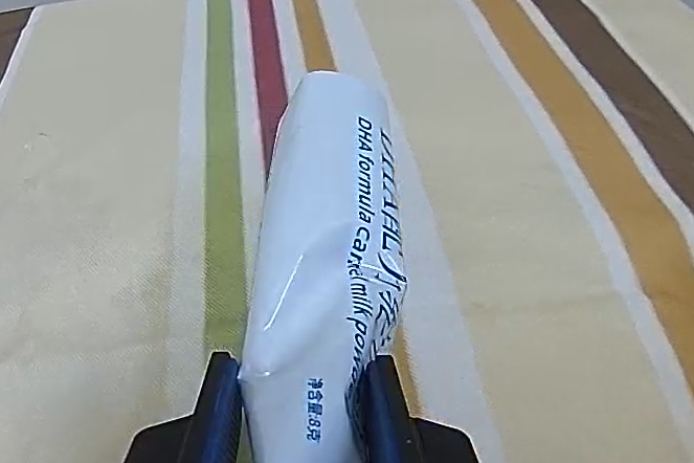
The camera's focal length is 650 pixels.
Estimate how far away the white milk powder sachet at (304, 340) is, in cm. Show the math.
Real size ≈ 2.7 cm
Edges: (245, 338), (389, 344)
Apparent size = sqrt((389 - 245)^2 + (344 - 338)^2) = 144 px
Depth = focal length * real size / apparent size = 650 * 2.7 / 144 = 12.2 cm
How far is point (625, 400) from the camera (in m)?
0.151
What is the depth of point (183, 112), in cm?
24.1
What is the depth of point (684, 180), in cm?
20.6
